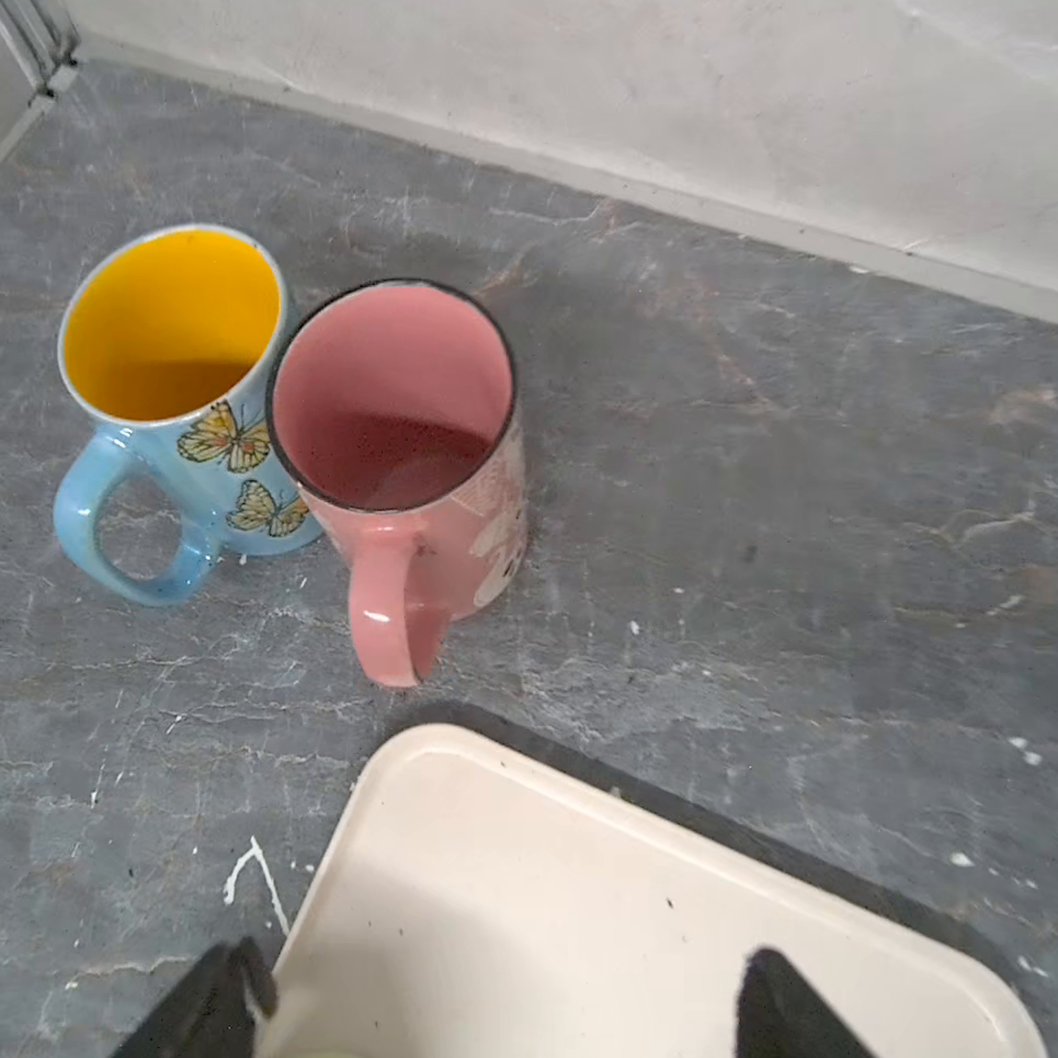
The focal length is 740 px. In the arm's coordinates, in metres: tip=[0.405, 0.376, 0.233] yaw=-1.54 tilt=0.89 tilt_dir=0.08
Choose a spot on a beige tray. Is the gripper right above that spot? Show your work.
Beige tray: pixel (525, 940)
Going straight down, the gripper lands at: (525, 936)
Gap right in the picture: about 0.000 m
Gap up in the picture: about -0.002 m
Picture right, in the arm's axes = (cos(yaw), sin(yaw)) = (cos(-1.54), sin(-1.54)) = (0.031, -1.000)
Picture up, in the arm's axes = (-sin(yaw), cos(yaw)) = (1.000, 0.031)
Move = gap right * picture right + gap up * picture up = 0.000 * (0.031, -1.000) + (-0.002) * (1.000, 0.031) = (-0.002, 0.000) m
Target = tip + move = (0.405, 0.376) + (-0.002, 0.000) = (0.403, 0.376) m
Length of the move = sqrt((-0.002)^2 + 0.000^2) = 0.002 m
Lined up (within 0.02 m)? 0.002 < 0.02, so yes
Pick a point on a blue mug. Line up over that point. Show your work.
Blue mug: pixel (174, 323)
Going straight down, the gripper lands at: (525, 936)
Gap right in the picture: about -0.138 m
Gap up in the picture: about 0.219 m
Picture right, in the arm's axes = (cos(yaw), sin(yaw)) = (cos(-1.54), sin(-1.54)) = (0.031, -1.000)
Picture up, in the arm's axes = (-sin(yaw), cos(yaw)) = (1.000, 0.031)
Move = gap right * picture right + gap up * picture up = -0.138 * (0.031, -1.000) + 0.219 * (1.000, 0.031) = (0.215, 0.145) m
Target = tip + move = (0.405, 0.376) + (0.215, 0.145) = (0.620, 0.521) m
Length of the move = sqrt(0.215^2 + 0.145^2) = 0.259 m
Lined up to begin with (within 0.02 m)? 0.259 >= 0.02, so no
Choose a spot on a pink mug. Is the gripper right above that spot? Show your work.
Pink mug: pixel (394, 374)
Going straight down, the gripper lands at: (525, 936)
Gap right in the picture: about -0.045 m
Gap up in the picture: about 0.191 m
Picture right, in the arm's axes = (cos(yaw), sin(yaw)) = (cos(-1.54), sin(-1.54)) = (0.031, -1.000)
Picture up, in the arm's axes = (-sin(yaw), cos(yaw)) = (1.000, 0.031)
Move = gap right * picture right + gap up * picture up = -0.045 * (0.031, -1.000) + 0.191 * (1.000, 0.031) = (0.190, 0.051) m
Target = tip + move = (0.405, 0.376) + (0.190, 0.051) = (0.595, 0.427) m
Length of the move = sqrt(0.190^2 + 0.051^2) = 0.197 m
Lined up (within 0.02 m)? 0.197 >= 0.02, so no
